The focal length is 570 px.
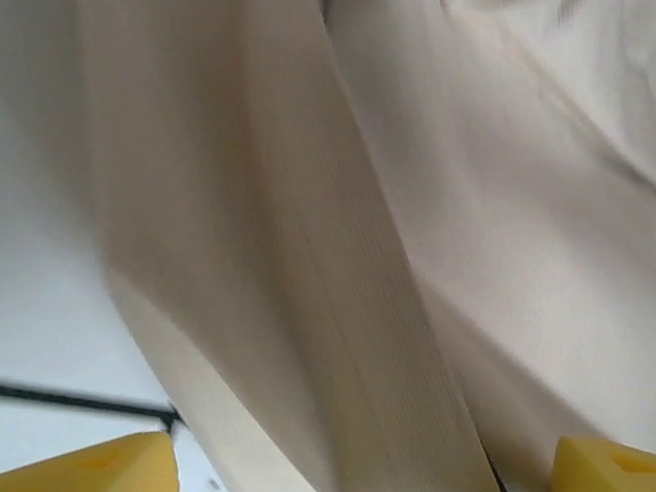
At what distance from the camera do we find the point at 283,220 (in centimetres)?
9.9

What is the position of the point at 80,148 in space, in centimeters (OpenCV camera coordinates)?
(-5.7, -2.3, 13.5)

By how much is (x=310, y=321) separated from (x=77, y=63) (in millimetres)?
86

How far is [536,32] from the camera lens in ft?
0.577

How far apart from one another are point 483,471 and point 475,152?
0.102 meters

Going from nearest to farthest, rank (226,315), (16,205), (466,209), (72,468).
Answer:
(72,468) → (226,315) → (16,205) → (466,209)

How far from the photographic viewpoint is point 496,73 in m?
0.175

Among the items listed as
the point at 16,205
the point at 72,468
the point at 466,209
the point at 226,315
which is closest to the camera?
the point at 72,468

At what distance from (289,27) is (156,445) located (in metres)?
0.077

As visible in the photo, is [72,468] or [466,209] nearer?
[72,468]

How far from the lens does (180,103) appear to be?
0.117m

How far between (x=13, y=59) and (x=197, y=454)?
110mm

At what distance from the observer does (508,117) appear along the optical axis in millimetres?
175

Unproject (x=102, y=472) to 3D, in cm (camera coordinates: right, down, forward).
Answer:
(-3.1, 3.1, 7.7)

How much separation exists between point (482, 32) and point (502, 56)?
0.011m

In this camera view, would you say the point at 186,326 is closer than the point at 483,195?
Yes

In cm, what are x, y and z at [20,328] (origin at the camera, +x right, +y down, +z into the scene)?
(-6.9, 1.8, 12.9)

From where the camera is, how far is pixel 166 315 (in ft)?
0.355

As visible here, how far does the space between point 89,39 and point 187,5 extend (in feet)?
0.079

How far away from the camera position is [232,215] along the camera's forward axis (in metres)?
0.106

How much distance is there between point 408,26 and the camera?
0.491ft

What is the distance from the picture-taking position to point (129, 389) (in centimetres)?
14.7
